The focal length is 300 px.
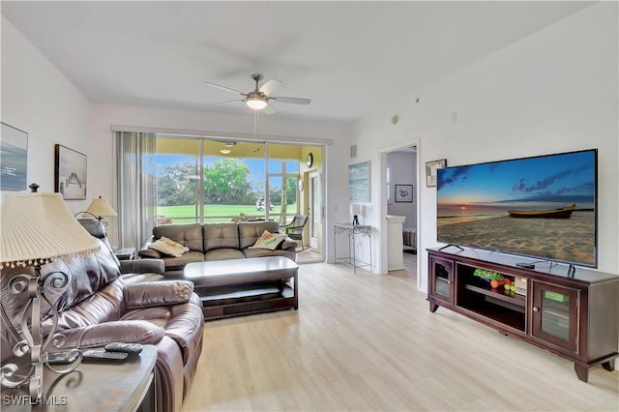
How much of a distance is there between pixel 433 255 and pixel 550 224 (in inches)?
45.4

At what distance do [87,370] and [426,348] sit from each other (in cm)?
242

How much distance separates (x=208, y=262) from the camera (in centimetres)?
384

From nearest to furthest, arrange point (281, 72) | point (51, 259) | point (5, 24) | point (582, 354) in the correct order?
point (51, 259) < point (582, 354) < point (5, 24) < point (281, 72)

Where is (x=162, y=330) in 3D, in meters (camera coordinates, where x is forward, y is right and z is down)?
(1.63, -0.79, 0.67)

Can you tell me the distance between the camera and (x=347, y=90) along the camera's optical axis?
420cm

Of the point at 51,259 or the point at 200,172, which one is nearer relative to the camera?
the point at 51,259

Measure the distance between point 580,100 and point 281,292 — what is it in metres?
3.37

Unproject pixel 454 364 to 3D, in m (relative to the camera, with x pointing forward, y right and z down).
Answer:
(2.35, 1.12, 1.23)

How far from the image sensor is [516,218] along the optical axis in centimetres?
273

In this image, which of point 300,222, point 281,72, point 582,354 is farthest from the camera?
point 300,222

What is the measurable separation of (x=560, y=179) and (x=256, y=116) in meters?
4.43

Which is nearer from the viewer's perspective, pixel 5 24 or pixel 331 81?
pixel 5 24

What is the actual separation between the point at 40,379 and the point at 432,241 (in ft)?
12.7

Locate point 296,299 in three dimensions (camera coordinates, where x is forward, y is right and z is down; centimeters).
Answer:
(351, -15, 108)

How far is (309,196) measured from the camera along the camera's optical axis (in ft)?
22.5

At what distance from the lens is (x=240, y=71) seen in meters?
3.49

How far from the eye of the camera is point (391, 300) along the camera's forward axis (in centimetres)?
384

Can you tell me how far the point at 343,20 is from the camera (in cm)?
252

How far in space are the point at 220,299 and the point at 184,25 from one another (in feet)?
8.68

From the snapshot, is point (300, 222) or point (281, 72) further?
point (300, 222)

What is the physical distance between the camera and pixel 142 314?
7.20 feet

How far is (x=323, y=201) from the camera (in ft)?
20.2
